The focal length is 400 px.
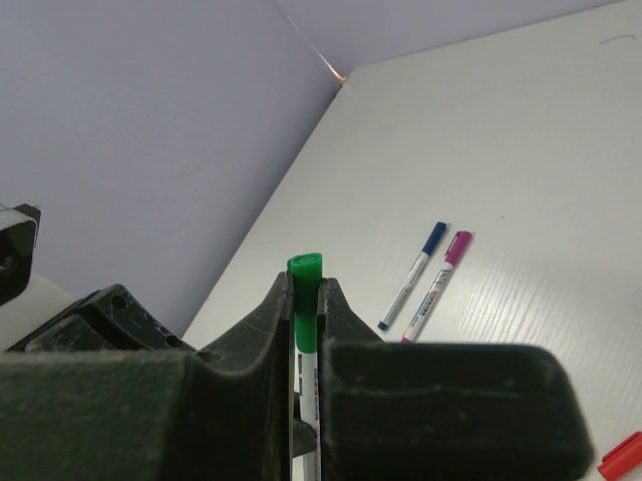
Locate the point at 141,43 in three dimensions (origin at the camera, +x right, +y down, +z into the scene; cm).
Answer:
(-30.5, -31.8, 63.9)

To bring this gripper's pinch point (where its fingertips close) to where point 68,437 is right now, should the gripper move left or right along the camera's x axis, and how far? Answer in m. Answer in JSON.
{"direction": "left", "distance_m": 0.017}

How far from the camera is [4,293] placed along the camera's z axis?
0.550ft

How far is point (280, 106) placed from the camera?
2.682 feet

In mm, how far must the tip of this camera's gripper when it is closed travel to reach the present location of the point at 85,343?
107

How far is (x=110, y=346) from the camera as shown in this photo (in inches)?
6.91

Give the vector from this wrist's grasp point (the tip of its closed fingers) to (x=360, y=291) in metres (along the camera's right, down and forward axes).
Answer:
(0.043, 0.050, 0.343)

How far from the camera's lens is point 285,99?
822 mm

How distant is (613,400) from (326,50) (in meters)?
0.778

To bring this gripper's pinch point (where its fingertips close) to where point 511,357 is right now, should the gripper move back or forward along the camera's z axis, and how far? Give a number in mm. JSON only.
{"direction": "back", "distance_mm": 115}

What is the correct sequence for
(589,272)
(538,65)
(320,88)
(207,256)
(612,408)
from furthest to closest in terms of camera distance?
(320,88)
(207,256)
(538,65)
(589,272)
(612,408)

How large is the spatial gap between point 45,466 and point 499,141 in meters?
0.522

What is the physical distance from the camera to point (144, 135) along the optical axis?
66.4 cm

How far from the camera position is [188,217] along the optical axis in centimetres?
73.2

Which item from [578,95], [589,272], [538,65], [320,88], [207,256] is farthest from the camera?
[320,88]

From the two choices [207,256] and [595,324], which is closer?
[595,324]

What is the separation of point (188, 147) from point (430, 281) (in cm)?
50.7

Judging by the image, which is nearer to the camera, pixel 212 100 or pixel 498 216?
pixel 498 216

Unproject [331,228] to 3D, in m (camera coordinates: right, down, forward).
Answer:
(0.004, -0.013, 0.598)

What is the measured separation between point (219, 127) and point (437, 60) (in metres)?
0.409

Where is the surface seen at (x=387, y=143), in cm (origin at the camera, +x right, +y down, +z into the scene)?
(9.3, -14.9, 62.4)

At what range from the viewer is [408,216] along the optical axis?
0.508m

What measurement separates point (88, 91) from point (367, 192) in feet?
1.503

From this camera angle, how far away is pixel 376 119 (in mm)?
681

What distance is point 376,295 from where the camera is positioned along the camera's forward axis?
18.60 inches

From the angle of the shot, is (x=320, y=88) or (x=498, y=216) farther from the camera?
(x=320, y=88)

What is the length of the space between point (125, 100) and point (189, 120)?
0.347 ft
